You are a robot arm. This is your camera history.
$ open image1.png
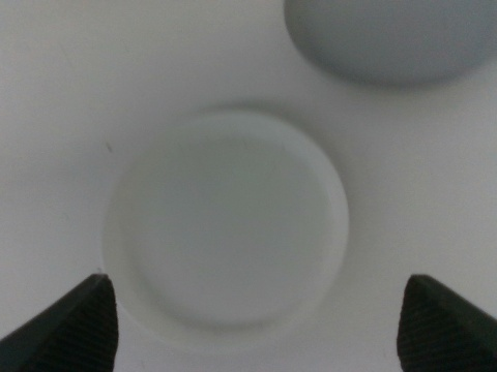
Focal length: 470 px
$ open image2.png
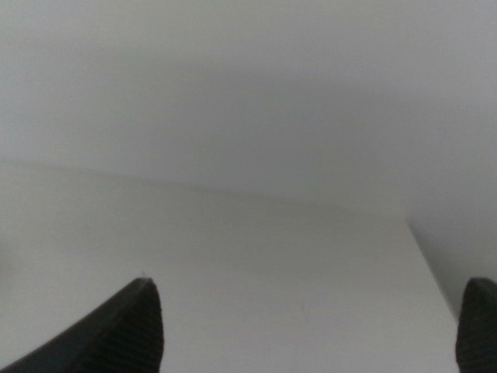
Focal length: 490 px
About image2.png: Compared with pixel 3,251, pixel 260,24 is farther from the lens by 118 millimeters.
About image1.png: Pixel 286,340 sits 333 millimeters from the camera.
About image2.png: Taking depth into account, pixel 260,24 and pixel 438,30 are 210 millimeters apart.
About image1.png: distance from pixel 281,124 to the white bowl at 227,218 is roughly 87 millimeters
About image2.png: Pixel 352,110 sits 606 millimeters from the camera.
